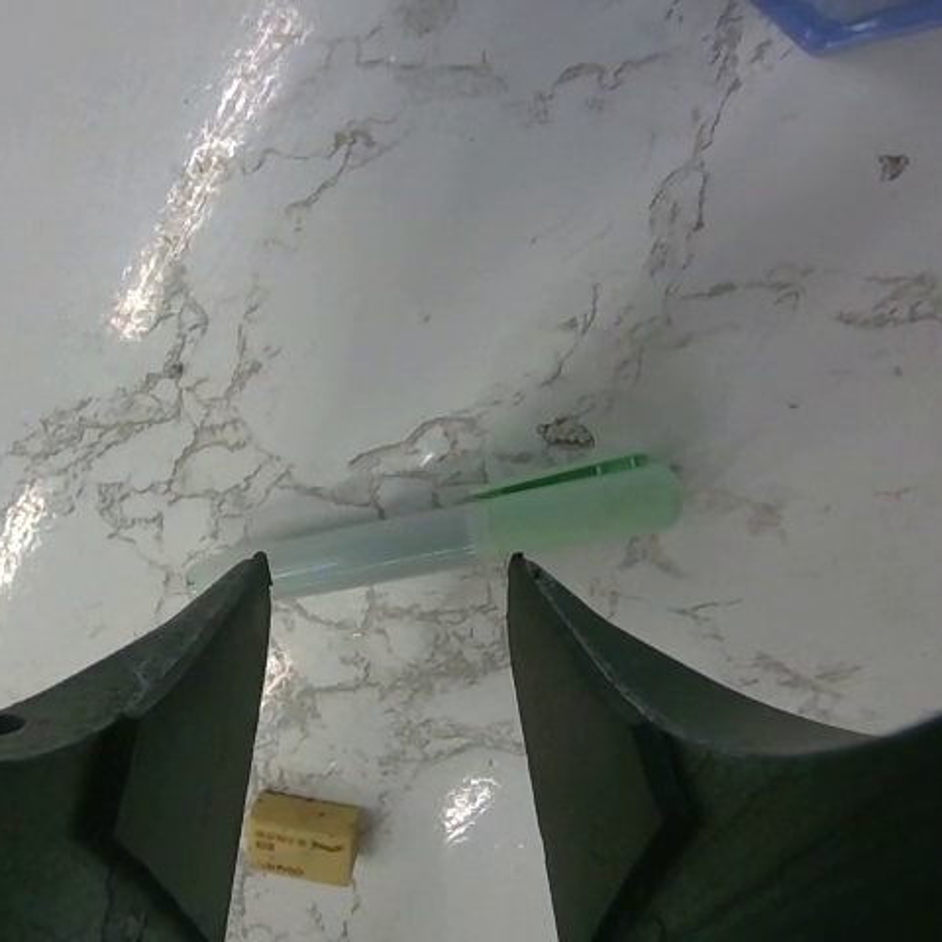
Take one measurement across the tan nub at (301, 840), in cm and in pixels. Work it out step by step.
Actual size ~ 2.3 cm
Opposite edges: (295, 877), (308, 800)
Size in pixels = sqrt((308 - 295)**2 + (877 - 800)**2) = 78 px
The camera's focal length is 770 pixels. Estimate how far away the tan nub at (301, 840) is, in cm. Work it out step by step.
Depth = focal length * actual size / size in pixels = 770 * 2.3 / 78 = 22.7 cm
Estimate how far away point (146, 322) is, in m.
0.186
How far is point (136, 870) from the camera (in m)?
0.072
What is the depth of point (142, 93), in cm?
16.6
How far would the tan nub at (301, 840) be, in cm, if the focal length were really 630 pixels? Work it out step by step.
Depth = focal length * actual size / size in pixels = 630 * 2.3 / 78 = 18.6 cm
